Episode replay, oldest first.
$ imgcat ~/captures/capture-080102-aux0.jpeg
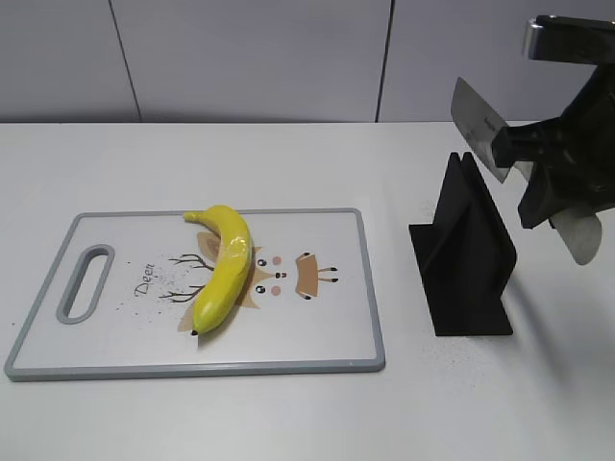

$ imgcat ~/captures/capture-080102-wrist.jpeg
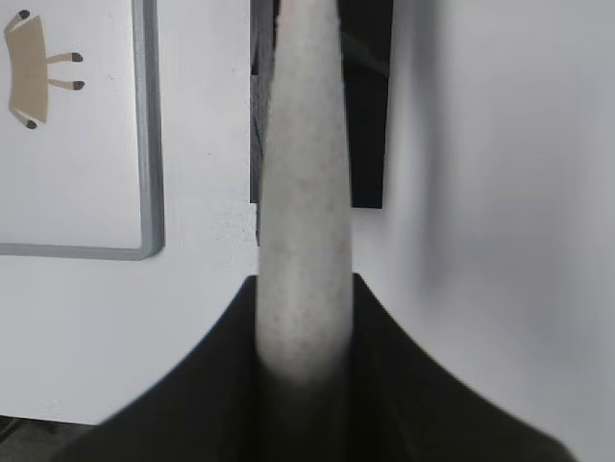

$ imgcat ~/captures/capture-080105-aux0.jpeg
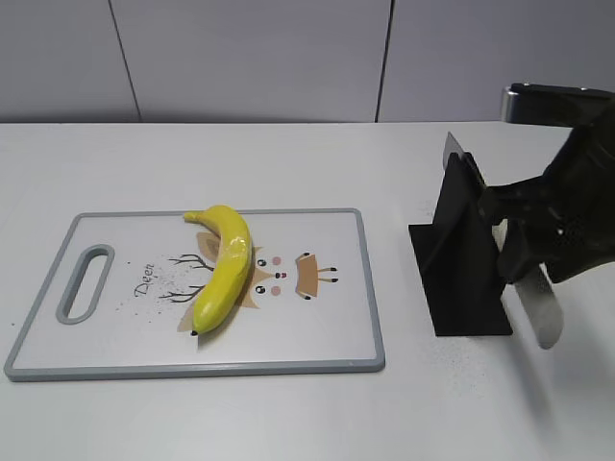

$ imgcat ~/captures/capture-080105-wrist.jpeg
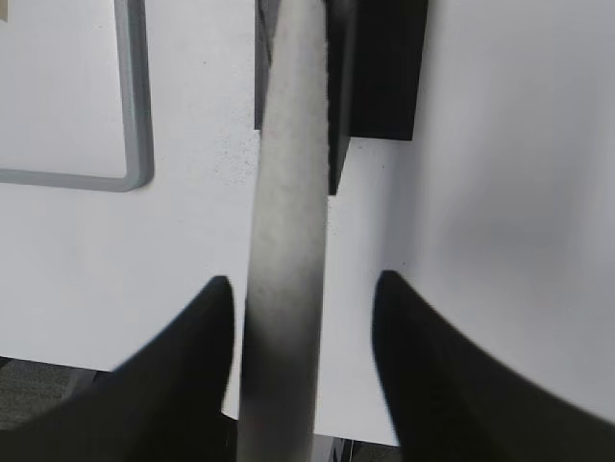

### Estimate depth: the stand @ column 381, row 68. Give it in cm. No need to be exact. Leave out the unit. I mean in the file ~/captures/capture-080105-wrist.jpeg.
22

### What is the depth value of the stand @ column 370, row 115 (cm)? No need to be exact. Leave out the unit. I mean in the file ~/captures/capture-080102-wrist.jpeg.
27

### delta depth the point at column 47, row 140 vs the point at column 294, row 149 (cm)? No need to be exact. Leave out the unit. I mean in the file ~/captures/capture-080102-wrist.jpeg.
20

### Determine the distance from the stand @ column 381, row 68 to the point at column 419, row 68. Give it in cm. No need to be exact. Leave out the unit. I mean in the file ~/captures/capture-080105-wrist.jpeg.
2

